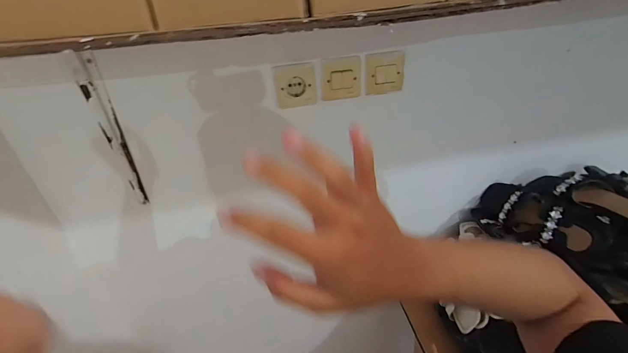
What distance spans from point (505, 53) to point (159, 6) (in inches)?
54.40

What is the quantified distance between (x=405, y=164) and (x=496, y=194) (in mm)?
279

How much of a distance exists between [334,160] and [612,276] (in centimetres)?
81.2

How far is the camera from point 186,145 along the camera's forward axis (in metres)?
0.619

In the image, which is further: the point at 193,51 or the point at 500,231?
the point at 500,231

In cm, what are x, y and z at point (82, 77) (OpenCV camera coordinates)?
(-39.1, -16.7, 53.1)

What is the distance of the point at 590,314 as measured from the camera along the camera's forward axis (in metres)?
0.279

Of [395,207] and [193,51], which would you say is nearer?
[193,51]

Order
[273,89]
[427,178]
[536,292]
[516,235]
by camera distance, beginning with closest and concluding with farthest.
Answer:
[536,292] → [273,89] → [516,235] → [427,178]

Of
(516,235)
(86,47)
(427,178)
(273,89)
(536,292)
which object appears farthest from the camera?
(427,178)

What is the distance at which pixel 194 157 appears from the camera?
631 millimetres

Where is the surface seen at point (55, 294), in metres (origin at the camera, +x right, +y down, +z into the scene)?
(-0.521, 0.238, 0.632)

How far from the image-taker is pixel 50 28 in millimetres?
269

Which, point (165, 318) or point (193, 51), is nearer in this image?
point (193, 51)

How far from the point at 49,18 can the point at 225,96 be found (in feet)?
1.073

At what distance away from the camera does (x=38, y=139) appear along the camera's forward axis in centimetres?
60.2

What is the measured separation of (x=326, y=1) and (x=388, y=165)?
2.569ft

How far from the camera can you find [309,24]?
256 millimetres

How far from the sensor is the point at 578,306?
0.929 feet

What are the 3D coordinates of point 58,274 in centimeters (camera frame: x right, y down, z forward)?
(-52.2, 20.0, 64.2)

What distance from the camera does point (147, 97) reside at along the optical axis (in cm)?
56.4

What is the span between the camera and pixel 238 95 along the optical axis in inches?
23.22

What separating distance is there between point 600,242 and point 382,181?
44.2 centimetres
